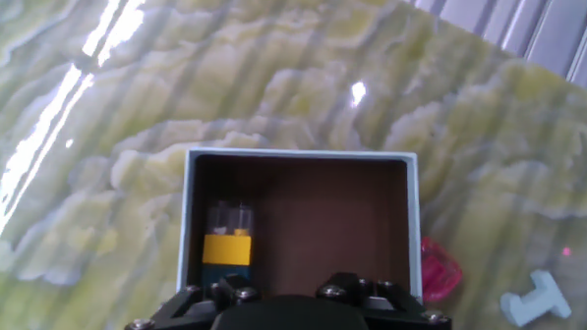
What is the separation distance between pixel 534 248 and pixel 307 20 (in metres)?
0.25

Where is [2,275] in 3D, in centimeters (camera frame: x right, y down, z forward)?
(-21.4, 8.1, 33.1)

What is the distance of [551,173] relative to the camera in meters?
0.35

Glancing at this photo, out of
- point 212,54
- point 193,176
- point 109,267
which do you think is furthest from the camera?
point 212,54

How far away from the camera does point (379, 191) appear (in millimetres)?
344

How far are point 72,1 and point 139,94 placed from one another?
0.314 ft

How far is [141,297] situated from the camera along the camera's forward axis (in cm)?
33.1

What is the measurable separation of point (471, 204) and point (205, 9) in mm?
263

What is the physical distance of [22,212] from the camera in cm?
33.8

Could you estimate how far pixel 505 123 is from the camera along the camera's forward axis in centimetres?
35.4

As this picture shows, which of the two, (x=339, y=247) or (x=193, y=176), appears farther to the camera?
(x=339, y=247)

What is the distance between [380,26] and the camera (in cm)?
36.2

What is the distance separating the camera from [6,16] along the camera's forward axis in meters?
0.36

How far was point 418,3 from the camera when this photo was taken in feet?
1.20

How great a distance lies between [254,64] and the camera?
35.6 centimetres

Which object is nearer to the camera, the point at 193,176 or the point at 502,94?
the point at 193,176

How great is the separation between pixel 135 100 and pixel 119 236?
10.5 cm

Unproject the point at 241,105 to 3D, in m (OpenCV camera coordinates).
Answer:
(-0.041, -0.047, 0.352)

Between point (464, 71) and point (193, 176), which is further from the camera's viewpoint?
point (464, 71)

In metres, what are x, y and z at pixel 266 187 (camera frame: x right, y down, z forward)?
(-0.020, 0.017, 0.341)

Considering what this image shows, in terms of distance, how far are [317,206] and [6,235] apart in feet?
0.76

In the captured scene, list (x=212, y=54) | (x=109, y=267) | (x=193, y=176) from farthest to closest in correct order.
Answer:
(x=212, y=54) > (x=109, y=267) > (x=193, y=176)

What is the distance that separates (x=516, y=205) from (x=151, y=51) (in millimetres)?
312
